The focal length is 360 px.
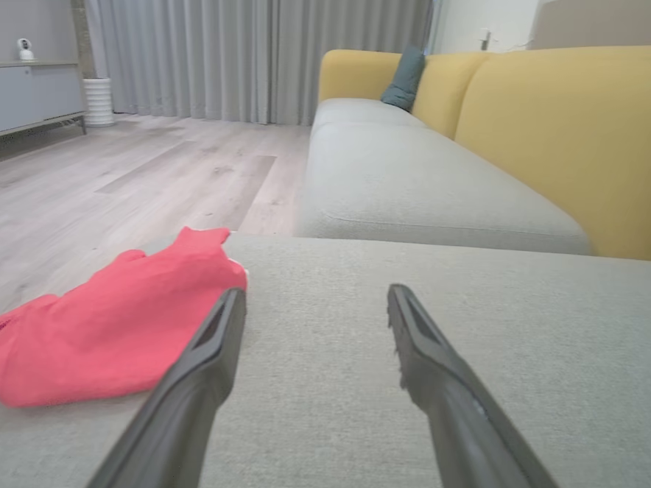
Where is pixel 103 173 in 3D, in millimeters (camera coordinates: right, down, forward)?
(-1179, -377, 1878)

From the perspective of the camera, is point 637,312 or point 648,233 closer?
point 637,312

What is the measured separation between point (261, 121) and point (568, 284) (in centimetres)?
362.8

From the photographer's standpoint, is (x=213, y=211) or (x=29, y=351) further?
(x=213, y=211)

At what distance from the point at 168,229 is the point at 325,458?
1.282 meters

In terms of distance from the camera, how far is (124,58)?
3.474 metres

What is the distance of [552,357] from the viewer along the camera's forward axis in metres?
0.293

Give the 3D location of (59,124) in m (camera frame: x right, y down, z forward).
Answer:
(-2.193, -0.988, 2.893)

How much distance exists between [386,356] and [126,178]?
194.1 cm

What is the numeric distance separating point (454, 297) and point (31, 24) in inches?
136.61

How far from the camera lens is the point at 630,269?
467mm

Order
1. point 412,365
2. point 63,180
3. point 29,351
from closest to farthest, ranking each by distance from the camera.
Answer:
point 412,365, point 29,351, point 63,180

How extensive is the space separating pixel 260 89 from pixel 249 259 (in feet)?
11.604

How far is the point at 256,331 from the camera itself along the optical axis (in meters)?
0.304

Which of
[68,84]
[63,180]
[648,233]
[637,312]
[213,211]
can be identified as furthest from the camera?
[68,84]

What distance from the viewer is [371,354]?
0.286 metres

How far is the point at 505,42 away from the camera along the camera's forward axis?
6.253 ft

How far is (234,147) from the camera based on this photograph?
103.98 inches

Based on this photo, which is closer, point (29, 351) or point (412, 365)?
point (412, 365)

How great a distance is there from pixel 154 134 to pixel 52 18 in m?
1.118

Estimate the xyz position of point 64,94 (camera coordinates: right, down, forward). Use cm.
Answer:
(-178.6, -102.7, 241.0)

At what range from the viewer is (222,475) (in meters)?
0.197

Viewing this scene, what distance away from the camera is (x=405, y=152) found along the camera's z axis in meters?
1.048
